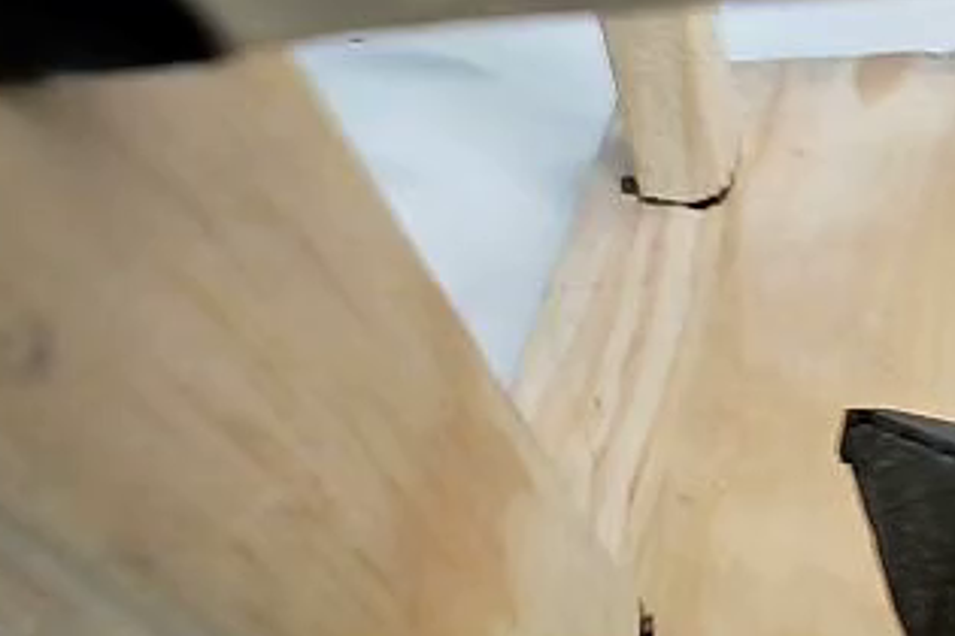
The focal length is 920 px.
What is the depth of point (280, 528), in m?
0.068
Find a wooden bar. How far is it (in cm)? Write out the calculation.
Location: (665, 59)
Edges: (619, 116), (732, 93)
Span in the image = √((732 - 619)² + (116 - 93)²) = 115 px
Real span ≈ 2.5 cm
Distance = focal length × real span / span in the image = 920 × 2.5 / 115 = 20.0 cm
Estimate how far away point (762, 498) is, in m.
0.140
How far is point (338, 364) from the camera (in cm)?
7.6
